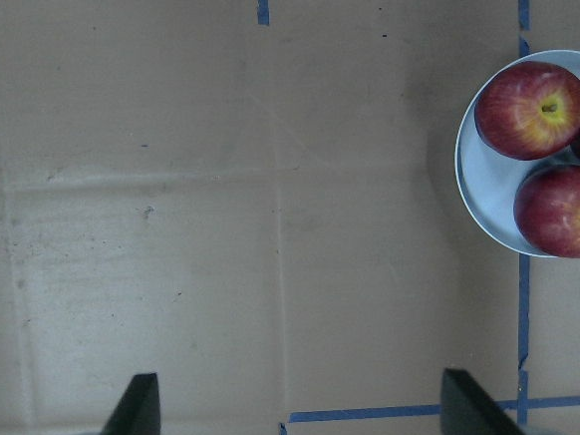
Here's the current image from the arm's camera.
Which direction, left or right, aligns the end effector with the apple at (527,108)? right
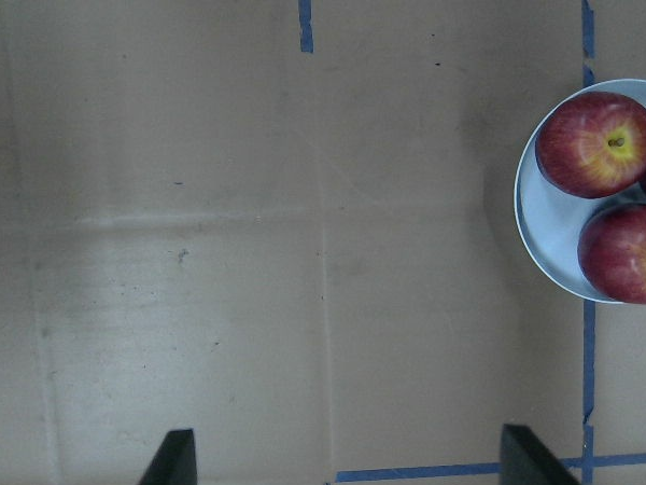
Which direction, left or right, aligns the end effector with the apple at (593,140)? right
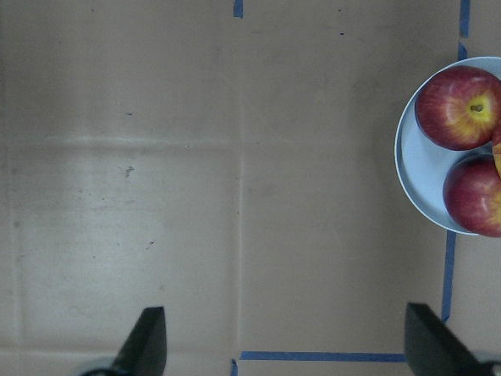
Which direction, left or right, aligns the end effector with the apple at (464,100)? right
